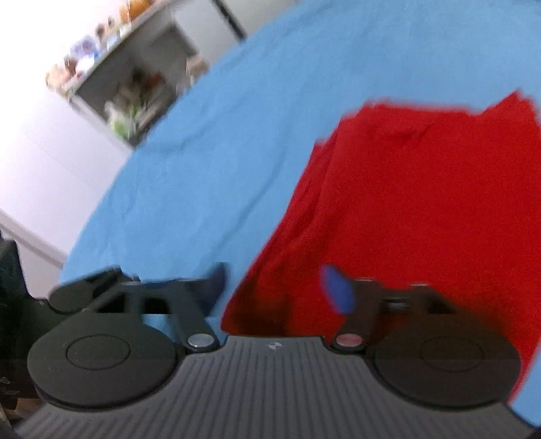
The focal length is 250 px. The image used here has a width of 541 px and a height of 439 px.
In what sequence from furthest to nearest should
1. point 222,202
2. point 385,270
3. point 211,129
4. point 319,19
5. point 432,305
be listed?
1. point 319,19
2. point 211,129
3. point 222,202
4. point 385,270
5. point 432,305

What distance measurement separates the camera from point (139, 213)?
29.8cm

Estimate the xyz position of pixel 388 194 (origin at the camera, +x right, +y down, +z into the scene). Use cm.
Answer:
(7.0, -1.4, 14.7)

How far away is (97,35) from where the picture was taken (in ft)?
2.039

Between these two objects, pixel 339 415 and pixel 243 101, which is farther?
pixel 243 101

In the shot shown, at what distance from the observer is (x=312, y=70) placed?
30.1 cm

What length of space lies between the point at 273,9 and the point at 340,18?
726 mm

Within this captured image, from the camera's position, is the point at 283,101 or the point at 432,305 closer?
the point at 432,305

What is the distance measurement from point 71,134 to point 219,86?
94.9 cm

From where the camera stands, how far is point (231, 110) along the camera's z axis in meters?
0.329

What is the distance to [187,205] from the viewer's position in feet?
0.828

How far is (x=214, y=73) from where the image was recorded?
48.7 cm

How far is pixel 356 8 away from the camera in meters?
0.431

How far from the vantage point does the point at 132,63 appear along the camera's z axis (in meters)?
0.826

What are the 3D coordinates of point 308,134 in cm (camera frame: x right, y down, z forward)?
(3.0, -7.5, 22.5)

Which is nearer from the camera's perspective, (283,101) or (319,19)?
(283,101)

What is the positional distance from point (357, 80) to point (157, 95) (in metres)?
1.021

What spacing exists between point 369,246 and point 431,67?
23.2cm

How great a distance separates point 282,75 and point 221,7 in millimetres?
762

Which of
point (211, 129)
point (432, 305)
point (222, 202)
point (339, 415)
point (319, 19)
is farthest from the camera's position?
point (319, 19)

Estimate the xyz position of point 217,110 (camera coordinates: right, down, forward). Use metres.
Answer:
(-0.089, -0.159, 0.351)

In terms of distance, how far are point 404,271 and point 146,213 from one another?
289 millimetres

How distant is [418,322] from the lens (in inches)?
2.42
